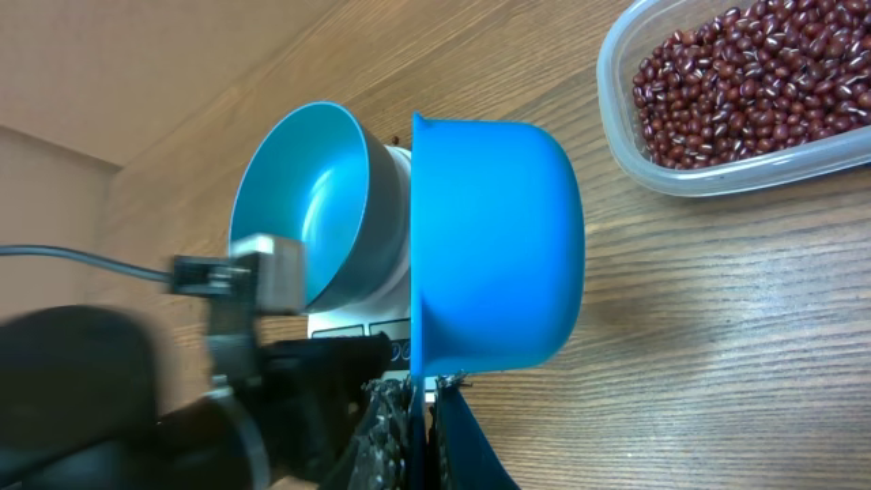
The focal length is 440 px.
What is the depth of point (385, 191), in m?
0.30
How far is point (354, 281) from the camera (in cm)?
30.3
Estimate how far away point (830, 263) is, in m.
0.22
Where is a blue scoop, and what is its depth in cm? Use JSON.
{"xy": [497, 217], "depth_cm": 9.1}
